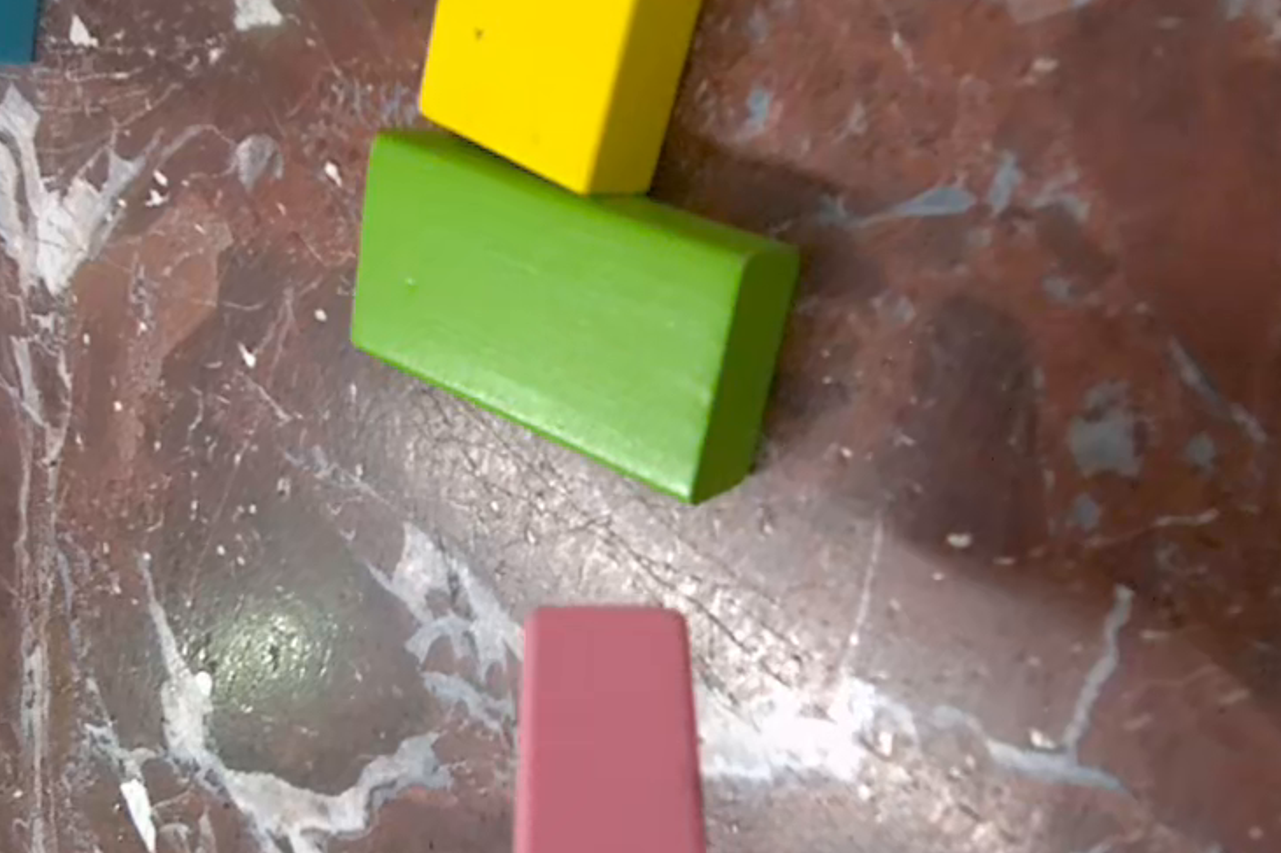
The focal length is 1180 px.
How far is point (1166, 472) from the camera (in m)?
0.12
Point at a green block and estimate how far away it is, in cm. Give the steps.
Location: (598, 317)
Edges: (523, 424), (599, 198)
Size in pixels = sqrt((599 - 523)**2 + (424 - 198)**2) = 238 px
Actual size ~ 2.9 cm
Distance = focal length * actual size / size in pixels = 1180 * 2.9 / 238 = 14.4 cm
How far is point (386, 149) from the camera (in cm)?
16.1
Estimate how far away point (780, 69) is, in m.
0.14
